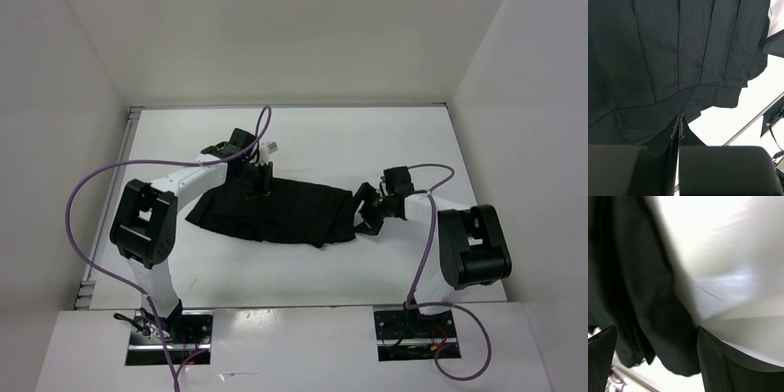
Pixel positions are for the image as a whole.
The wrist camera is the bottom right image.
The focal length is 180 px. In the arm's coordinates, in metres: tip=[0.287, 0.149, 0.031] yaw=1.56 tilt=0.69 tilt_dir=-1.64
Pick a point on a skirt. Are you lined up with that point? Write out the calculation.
Skirt: at (626, 265)
Spot straight below the gripper: (655, 329)
Gap right in the image ≈ -0.027 m
Gap up in the image ≈ 0.049 m
Image right, in the arm's axes = (cos(yaw), sin(yaw)) = (cos(1.56), sin(1.56)) = (0.011, 1.000)
Image up, in the arm's axes = (-sin(yaw), cos(yaw)) = (-1.000, 0.011)
Move = gap right × image right + gap up × image up = -0.027 × (0.011, 1.000) + 0.049 × (-1.000, 0.011) = (-0.049, -0.026) m
Goal = tip + move = (0.287, 0.149) + (-0.049, -0.026) = (0.238, 0.123) m
Length of the move = √((-0.049)² + (-0.026)²) = 0.055 m
Lined up (within 0.02 m)? 0.055 ≥ 0.02, so no
